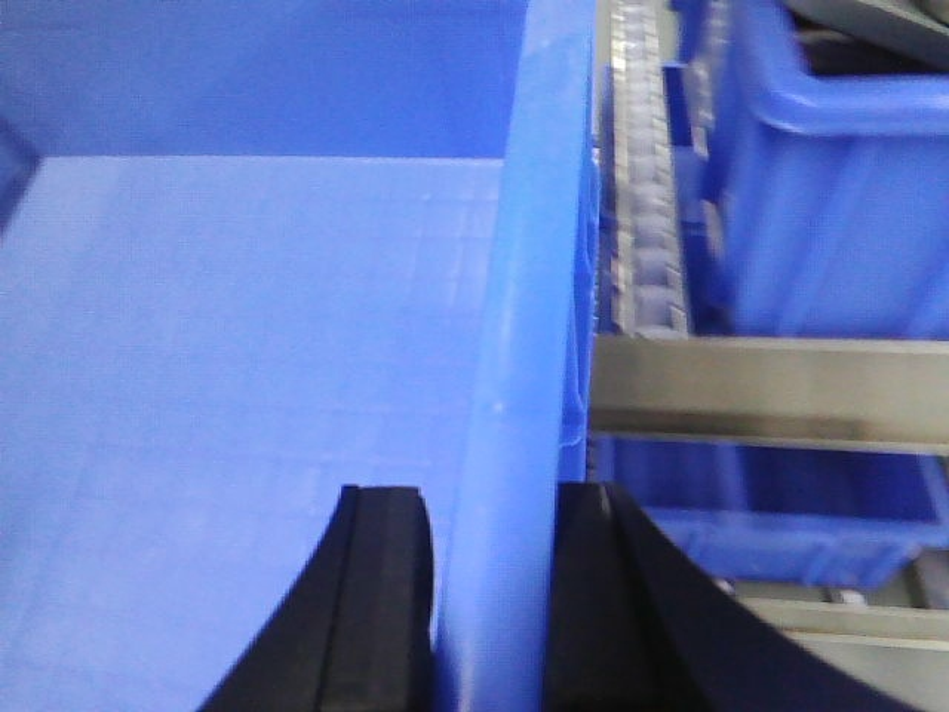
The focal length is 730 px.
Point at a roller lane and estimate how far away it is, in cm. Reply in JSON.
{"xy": [645, 195], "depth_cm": 50.8}
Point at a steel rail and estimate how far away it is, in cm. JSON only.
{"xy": [773, 393], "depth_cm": 42.0}
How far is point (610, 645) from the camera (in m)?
0.078
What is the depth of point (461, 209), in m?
0.329
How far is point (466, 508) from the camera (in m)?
0.111
